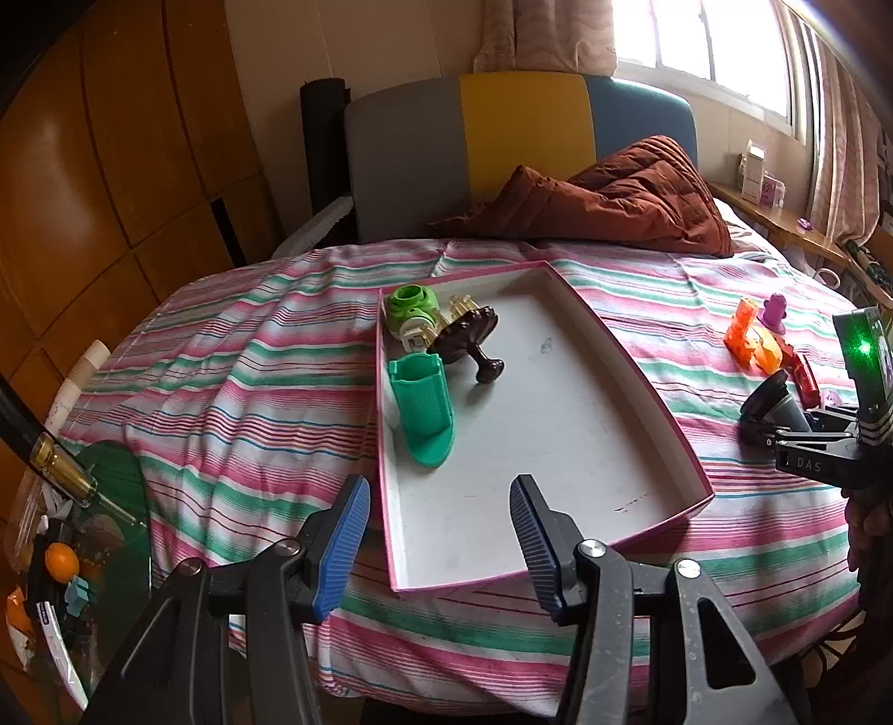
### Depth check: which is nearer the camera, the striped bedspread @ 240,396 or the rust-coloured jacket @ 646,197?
the striped bedspread

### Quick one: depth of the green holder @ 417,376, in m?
0.224 metres

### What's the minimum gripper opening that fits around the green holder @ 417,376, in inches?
1.4 inches

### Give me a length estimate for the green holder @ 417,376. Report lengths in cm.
7.5 centimetres

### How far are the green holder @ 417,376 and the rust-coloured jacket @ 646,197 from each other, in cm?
51.7 centimetres

